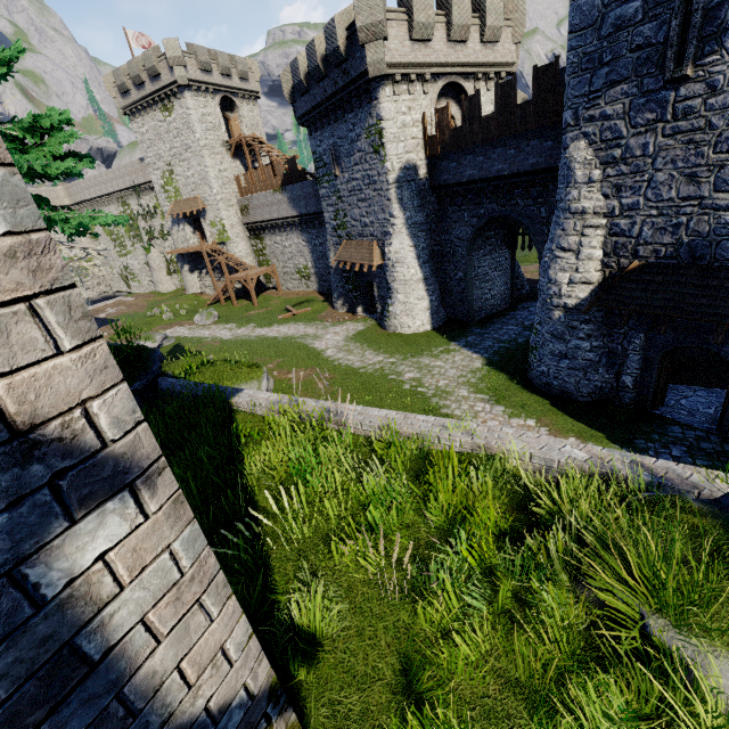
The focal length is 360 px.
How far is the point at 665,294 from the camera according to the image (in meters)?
11.0

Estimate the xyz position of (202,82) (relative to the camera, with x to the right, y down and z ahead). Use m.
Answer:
(-15.57, -27.05, 34.97)

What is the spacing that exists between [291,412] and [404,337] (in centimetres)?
1671

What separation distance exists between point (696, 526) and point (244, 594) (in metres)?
4.60

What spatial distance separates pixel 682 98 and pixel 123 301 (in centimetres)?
5903

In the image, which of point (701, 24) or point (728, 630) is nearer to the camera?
point (728, 630)

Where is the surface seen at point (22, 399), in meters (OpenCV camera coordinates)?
(-1.07, 0.11, 1.14)

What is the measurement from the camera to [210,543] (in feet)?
15.5

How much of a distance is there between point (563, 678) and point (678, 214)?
12.8 m

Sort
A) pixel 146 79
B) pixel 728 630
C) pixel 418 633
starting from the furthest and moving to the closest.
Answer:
pixel 146 79
pixel 418 633
pixel 728 630

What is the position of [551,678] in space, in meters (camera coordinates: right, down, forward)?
(1.41, 2.36, 2.74)

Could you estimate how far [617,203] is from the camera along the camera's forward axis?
38.6ft

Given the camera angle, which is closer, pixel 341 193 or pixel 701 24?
pixel 701 24

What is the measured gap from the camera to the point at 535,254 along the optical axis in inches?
1654

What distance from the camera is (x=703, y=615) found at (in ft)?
8.46

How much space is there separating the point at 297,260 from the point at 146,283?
3207 centimetres

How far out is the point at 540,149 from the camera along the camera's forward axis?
15.9m

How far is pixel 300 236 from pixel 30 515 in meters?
37.5

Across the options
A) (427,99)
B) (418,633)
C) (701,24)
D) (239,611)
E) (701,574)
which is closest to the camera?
(239,611)

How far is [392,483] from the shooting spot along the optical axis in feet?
16.1

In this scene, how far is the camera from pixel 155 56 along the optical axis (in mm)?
33219

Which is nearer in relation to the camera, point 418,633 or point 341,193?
point 418,633

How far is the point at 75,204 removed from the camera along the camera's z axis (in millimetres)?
54562
